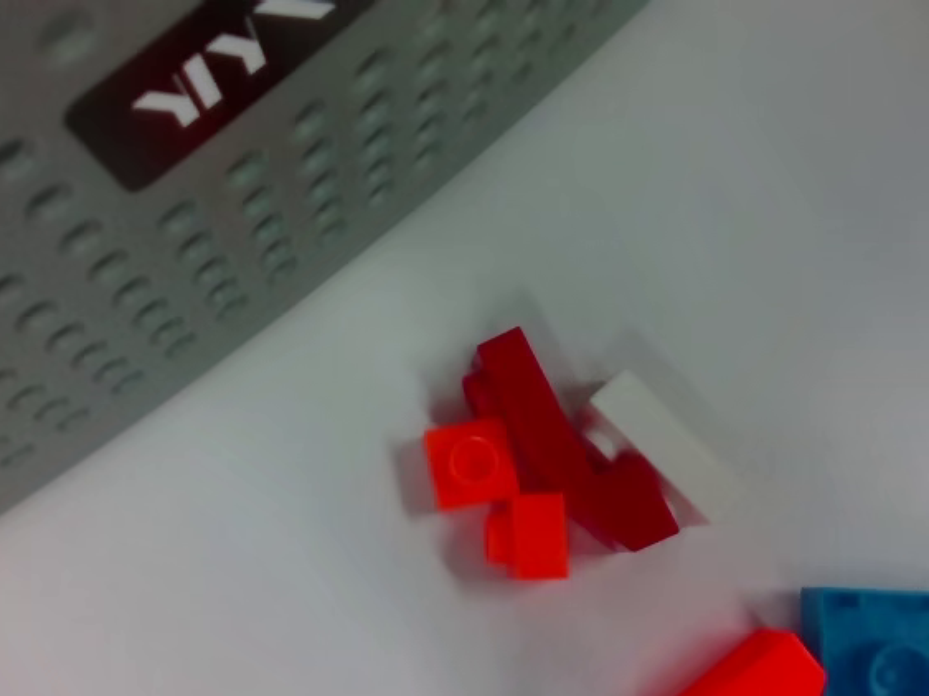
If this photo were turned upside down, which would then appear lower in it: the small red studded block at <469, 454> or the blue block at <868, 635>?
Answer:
the small red studded block
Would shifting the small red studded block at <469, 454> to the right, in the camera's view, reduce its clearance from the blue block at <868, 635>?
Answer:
yes
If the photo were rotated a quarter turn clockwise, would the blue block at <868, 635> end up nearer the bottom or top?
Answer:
bottom
